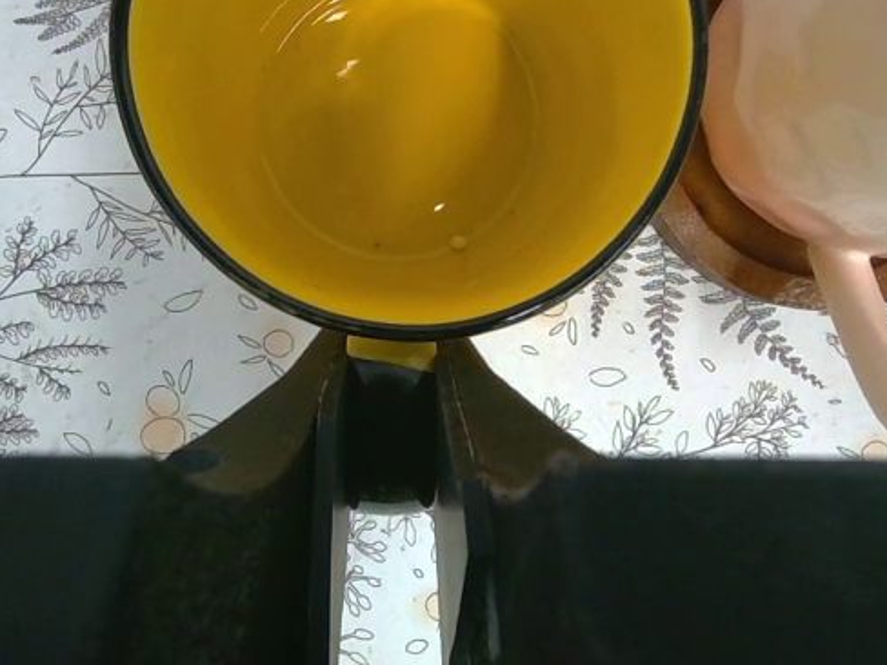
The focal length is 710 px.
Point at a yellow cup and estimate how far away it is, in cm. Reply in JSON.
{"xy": [408, 29], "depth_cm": 15.3}
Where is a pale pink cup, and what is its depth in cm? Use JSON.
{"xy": [847, 97], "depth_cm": 12.3}
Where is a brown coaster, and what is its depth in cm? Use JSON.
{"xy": [706, 224], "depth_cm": 19.1}
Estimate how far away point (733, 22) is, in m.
0.17
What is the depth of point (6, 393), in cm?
19.9
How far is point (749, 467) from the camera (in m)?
0.03
